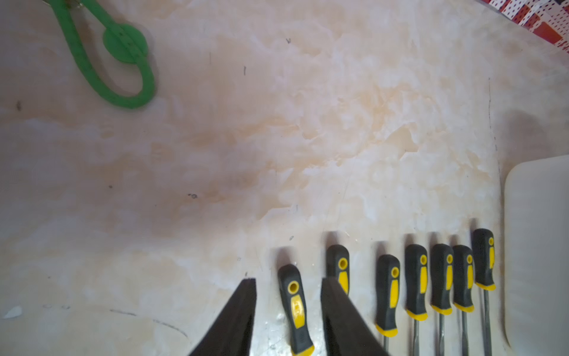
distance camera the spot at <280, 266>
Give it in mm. 153 millimeters.
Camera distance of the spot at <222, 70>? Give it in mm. 148 millimeters.
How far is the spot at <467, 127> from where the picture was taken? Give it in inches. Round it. 10 inches.
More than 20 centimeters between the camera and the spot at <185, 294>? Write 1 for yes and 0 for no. 0
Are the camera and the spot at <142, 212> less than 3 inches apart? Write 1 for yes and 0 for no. 0
